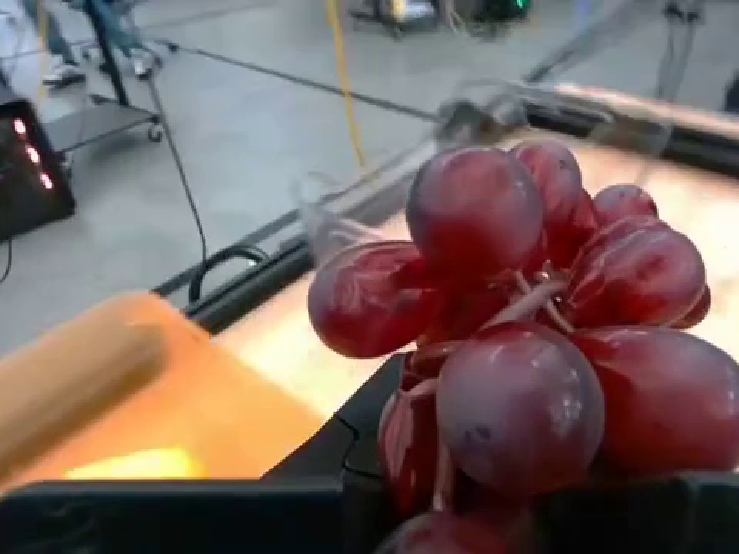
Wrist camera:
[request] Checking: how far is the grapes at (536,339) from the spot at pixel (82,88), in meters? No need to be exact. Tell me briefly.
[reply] Straight line: 3.4 m.
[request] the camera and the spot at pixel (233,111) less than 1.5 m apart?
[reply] nope
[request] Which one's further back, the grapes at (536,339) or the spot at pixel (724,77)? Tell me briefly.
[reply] Probably the spot at pixel (724,77).
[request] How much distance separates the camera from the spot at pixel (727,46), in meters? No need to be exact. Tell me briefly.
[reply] Around 3.0 m.
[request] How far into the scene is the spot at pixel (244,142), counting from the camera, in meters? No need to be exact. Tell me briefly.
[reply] Approximately 2.4 m.
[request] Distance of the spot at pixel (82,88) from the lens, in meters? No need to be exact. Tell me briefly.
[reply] Roughly 2.8 m from the viewpoint.
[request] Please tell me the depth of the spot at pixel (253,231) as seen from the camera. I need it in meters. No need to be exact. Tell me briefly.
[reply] It's roughly 1.8 m from the lens.
